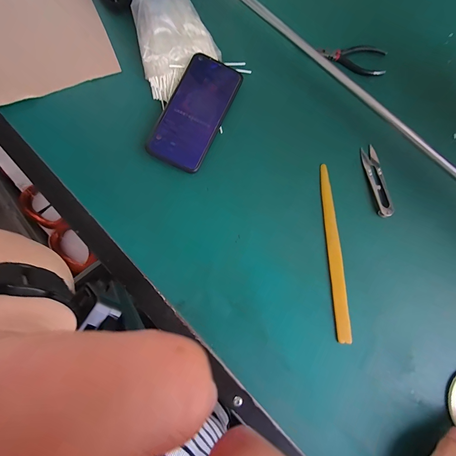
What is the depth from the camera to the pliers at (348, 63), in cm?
40.4
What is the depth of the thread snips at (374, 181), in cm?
36.2
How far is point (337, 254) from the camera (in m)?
0.341
